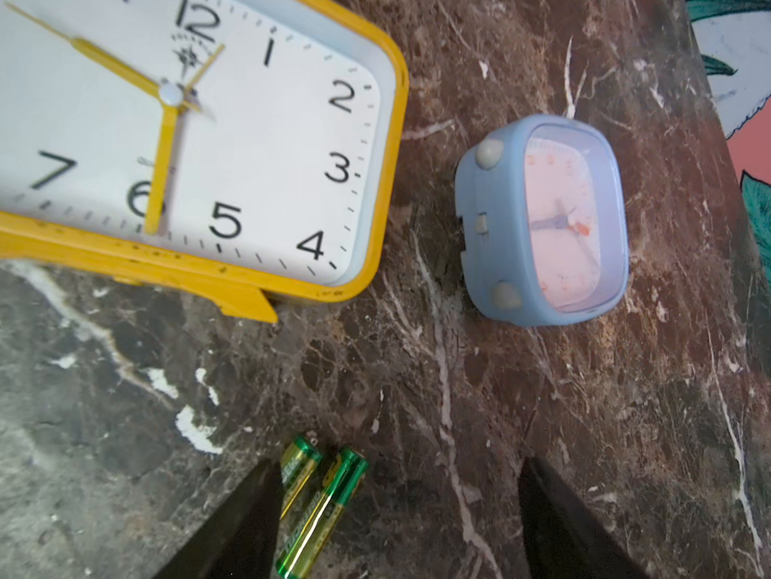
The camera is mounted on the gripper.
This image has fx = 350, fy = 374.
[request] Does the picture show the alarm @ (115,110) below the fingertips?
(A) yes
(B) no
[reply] (B)
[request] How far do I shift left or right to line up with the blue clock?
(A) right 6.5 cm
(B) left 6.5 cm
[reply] (A)
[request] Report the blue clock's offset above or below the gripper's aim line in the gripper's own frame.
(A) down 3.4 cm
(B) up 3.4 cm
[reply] (B)
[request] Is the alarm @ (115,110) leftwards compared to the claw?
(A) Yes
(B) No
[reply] (A)
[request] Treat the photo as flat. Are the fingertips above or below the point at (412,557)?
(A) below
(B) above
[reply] (B)
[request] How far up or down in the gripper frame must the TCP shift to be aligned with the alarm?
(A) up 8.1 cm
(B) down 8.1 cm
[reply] (A)
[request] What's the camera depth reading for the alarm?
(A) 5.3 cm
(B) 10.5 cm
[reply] (B)
